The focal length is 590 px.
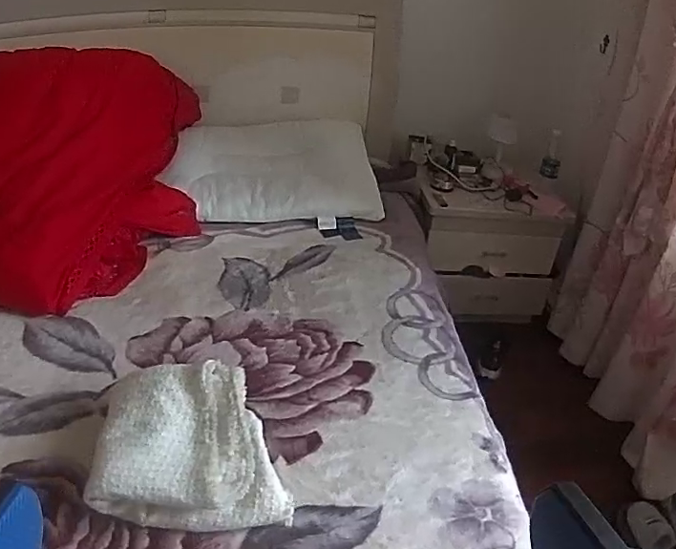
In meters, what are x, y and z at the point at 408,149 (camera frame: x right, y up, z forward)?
(0.247, 0.437, 2.028)

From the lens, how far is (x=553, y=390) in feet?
6.149

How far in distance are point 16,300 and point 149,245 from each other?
0.383 metres

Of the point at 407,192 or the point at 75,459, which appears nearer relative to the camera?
the point at 75,459

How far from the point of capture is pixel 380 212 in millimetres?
1732

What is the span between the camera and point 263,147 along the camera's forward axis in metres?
1.751

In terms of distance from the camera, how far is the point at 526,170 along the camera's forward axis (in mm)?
2114

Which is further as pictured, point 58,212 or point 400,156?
point 400,156

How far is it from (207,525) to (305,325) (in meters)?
0.547

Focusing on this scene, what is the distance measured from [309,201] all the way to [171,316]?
57.0cm

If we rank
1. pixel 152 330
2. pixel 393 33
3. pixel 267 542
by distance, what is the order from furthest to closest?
pixel 393 33 > pixel 152 330 > pixel 267 542

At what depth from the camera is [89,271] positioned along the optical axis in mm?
1315

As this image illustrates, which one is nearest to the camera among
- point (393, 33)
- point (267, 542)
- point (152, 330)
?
point (267, 542)

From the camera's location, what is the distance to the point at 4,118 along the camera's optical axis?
128.6 cm

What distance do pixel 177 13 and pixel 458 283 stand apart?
129.5 cm

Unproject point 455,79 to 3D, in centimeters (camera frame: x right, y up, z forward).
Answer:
(41.9, 68.7, 197.7)

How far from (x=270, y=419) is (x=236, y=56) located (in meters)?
1.183

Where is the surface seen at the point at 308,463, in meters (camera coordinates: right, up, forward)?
(-0.049, -0.333, 1.006)

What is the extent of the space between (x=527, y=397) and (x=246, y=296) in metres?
1.025

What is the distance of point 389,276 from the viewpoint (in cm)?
151.2

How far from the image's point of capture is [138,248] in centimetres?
143.7

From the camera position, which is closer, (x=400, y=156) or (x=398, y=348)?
(x=398, y=348)

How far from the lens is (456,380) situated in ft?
4.075
